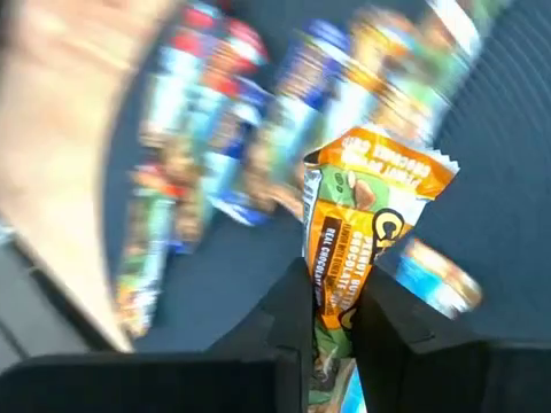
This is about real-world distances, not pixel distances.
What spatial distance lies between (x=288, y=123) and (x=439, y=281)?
12.9 centimetres

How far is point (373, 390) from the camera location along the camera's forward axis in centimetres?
7.5

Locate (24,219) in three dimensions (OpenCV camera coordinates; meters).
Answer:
(-0.280, 0.015, 0.425)

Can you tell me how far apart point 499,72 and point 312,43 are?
10.9cm

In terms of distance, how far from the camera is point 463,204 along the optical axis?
0.659ft

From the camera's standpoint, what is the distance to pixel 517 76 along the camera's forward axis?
186 mm

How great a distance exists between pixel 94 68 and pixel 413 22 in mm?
293

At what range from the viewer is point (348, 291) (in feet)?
0.280

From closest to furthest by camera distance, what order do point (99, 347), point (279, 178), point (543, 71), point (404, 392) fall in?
point (404, 392), point (543, 71), point (279, 178), point (99, 347)

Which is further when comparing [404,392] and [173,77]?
[173,77]

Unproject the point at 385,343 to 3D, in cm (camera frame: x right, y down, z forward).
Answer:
(2.0, 2.5, 6.7)

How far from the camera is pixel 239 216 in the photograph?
267 millimetres

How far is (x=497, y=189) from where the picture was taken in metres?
0.192

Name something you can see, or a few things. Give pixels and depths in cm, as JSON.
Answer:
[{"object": "orange-wrapped bar", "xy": [361, 218], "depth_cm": 8.3}]

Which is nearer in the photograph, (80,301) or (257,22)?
(257,22)

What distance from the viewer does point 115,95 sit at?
34.2 centimetres

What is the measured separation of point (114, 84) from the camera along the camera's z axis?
0.343 metres

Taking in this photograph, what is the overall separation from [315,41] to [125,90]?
18.8cm
